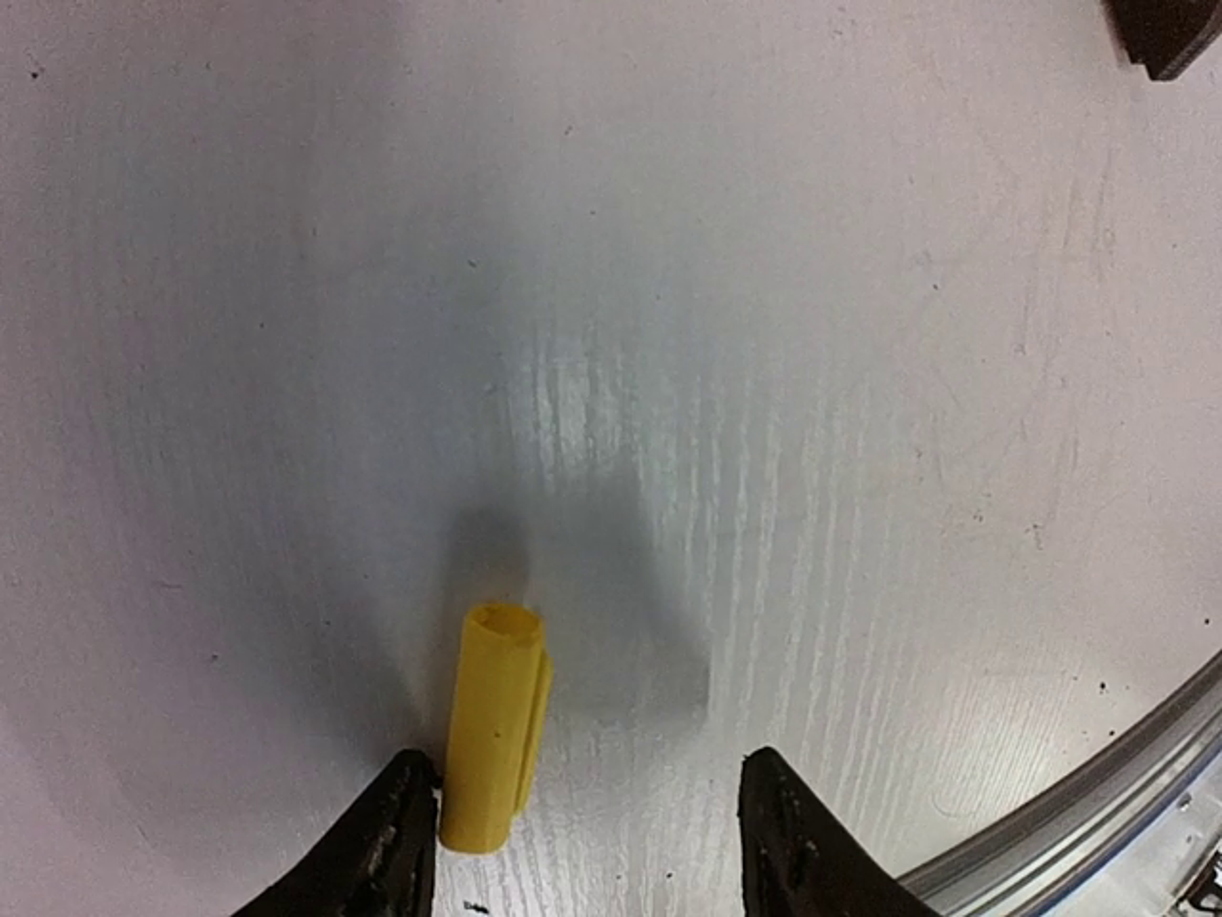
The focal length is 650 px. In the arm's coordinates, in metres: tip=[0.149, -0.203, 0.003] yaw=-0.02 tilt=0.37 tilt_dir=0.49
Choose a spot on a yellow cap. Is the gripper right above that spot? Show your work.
Yellow cap: at (493, 726)
Where the gripper would land: (578, 739)
Offset right in the image: about -0.015 m
Offset up in the image: about 0.014 m
Image right, in the arm's axes = (cos(yaw), sin(yaw)) = (cos(-0.02), sin(-0.02)) = (1.000, -0.020)
Image up, in the arm's axes = (-sin(yaw), cos(yaw)) = (0.020, 1.000)
Move = offset right * image right + offset up * image up = -0.015 * (1.000, -0.020) + 0.014 * (0.020, 1.000) = (-0.015, 0.014) m
Target = tip + move = (0.149, -0.203) + (-0.015, 0.014) = (0.134, -0.189) m
Length of the move = sqrt((-0.015)^2 + 0.014^2) = 0.021 m
Lined up (within 0.02 m)? 0.021 >= 0.02, so no
